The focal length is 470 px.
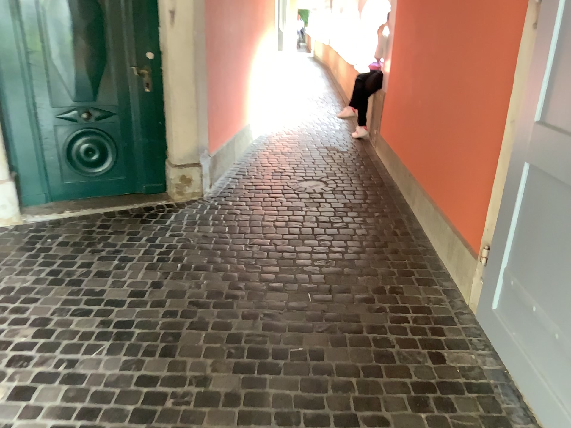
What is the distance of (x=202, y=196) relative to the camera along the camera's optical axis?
3760mm

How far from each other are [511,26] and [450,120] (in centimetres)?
78

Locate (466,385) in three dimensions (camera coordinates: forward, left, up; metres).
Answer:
(1.94, -0.76, -0.70)

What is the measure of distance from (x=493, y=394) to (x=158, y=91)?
2946mm

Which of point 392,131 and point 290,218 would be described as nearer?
point 290,218

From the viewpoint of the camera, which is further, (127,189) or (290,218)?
(127,189)

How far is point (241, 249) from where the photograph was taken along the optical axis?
2967 mm

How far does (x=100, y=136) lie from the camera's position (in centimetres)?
355

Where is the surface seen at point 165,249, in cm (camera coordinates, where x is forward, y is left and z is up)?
(296, 72, -22)

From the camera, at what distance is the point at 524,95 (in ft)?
6.15

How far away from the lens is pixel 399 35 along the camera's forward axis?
421cm

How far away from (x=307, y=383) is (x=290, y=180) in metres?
2.38

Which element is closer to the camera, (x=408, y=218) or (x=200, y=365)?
(x=200, y=365)

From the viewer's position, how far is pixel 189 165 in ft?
12.0

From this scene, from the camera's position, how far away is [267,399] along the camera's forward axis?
185 cm

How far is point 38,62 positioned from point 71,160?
28.0 inches

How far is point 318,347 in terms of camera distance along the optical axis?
2.14 m

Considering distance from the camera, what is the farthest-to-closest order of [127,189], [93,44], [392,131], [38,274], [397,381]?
1. [392,131]
2. [127,189]
3. [93,44]
4. [38,274]
5. [397,381]

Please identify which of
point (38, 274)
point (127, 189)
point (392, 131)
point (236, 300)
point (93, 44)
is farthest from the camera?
point (392, 131)

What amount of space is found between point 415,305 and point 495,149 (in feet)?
2.84

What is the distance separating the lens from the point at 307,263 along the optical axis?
2.83 metres

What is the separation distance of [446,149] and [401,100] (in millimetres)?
1292

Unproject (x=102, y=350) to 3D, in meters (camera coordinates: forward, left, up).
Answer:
(2.10, 0.79, -0.60)
